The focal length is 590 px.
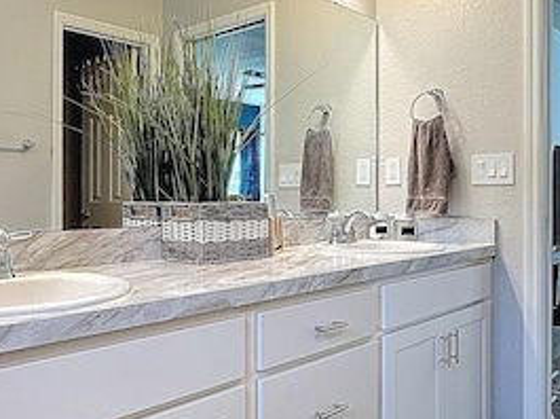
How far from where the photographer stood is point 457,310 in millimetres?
1985

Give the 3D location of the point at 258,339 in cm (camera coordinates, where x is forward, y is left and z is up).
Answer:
(124, 5, -28)

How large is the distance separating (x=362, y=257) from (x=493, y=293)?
0.71 metres

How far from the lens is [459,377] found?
1.99 meters

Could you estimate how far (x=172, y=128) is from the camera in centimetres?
164

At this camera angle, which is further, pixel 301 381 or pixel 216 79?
pixel 216 79

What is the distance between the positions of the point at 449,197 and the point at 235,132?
99cm

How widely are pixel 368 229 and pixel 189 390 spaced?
1498 millimetres

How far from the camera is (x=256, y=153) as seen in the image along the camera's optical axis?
212 cm

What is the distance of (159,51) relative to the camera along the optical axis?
169 cm

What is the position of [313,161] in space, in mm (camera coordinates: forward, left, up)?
(2369, -132, 188)

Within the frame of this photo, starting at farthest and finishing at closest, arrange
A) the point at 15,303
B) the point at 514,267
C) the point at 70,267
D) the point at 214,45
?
1. the point at 514,267
2. the point at 214,45
3. the point at 70,267
4. the point at 15,303

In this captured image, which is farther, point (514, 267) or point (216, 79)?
point (514, 267)

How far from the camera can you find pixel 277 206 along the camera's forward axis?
2.21 metres

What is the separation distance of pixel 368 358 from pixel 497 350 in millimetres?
880

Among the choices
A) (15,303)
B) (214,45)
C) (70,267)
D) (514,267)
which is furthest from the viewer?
(514,267)

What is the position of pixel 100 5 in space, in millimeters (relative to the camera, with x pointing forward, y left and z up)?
(1619, 498, 561)

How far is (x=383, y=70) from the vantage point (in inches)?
101

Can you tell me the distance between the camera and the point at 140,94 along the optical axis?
1.64 m

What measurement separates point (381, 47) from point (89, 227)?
5.11 ft

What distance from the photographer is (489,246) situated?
2165 millimetres

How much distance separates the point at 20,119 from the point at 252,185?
0.87m

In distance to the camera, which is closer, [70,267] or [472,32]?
[70,267]
